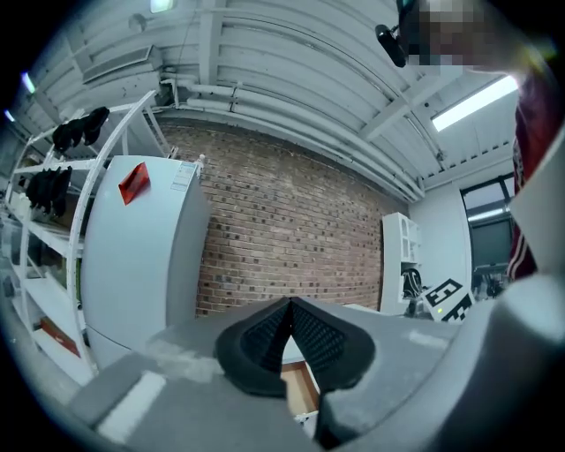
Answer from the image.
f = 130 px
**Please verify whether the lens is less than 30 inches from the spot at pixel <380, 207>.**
No

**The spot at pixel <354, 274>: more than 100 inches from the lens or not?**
No

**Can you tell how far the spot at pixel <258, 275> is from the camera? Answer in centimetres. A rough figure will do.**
102

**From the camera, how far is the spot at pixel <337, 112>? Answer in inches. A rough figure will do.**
48

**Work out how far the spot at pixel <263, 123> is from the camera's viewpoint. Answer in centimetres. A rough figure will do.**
112

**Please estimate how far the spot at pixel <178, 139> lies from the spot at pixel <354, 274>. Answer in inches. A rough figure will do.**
93

